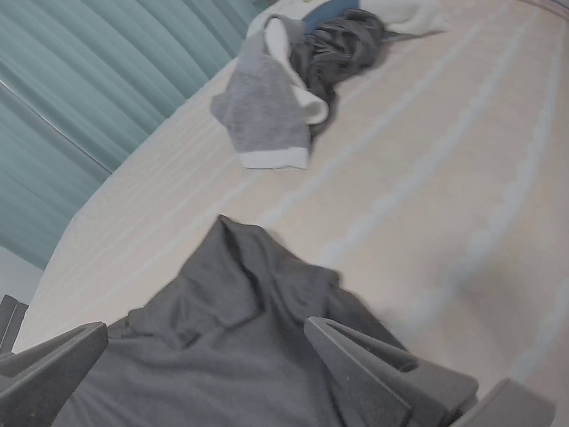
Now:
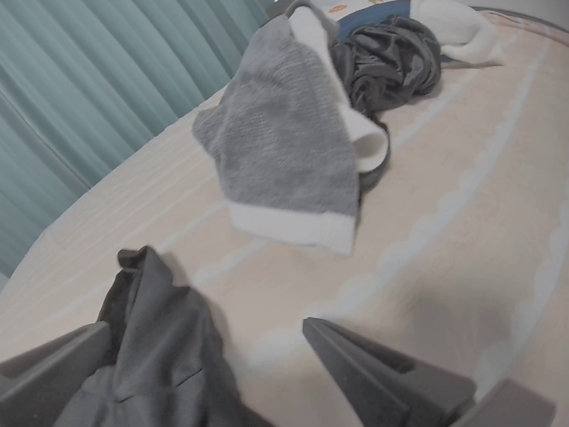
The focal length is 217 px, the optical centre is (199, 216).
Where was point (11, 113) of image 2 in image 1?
[27, 114]
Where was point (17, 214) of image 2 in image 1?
[44, 207]
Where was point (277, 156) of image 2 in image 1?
[263, 121]
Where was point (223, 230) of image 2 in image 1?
[237, 171]
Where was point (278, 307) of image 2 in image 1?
[270, 199]
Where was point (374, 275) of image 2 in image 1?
[318, 174]
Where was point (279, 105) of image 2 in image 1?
[260, 92]
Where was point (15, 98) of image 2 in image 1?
[29, 99]
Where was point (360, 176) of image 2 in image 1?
[310, 126]
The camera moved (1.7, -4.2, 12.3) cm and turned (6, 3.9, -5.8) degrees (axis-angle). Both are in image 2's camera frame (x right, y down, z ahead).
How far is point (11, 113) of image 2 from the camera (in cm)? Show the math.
In image 1: (27, 114)
Lens distortion: too large to triangulate
Depth ≈ 108.7 cm
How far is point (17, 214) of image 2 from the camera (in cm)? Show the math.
In image 1: (44, 207)
Lens distortion: too large to triangulate
Depth ≈ 150.1 cm
